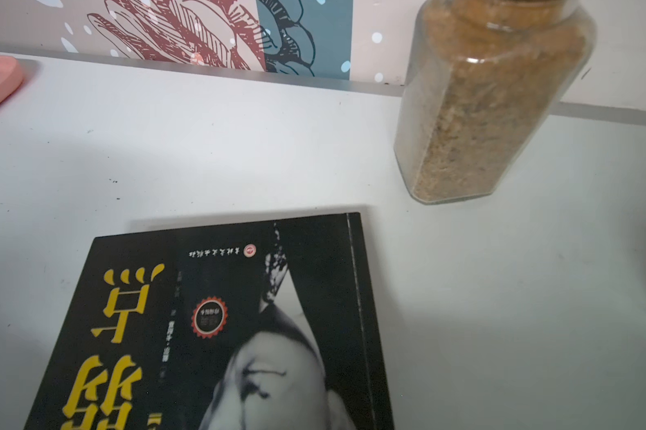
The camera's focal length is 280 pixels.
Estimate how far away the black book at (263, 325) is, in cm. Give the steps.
Real size ≈ 15.4 cm
Endpoints: (63, 325), (377, 325)
Size in the image = 377 - 63 = 314 px
Distance from the camera = focal length · real size / size in the image = 280 · 15.4 / 314 = 13.7 cm
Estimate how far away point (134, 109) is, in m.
0.28
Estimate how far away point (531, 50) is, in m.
0.10
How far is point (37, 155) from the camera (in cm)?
23.9
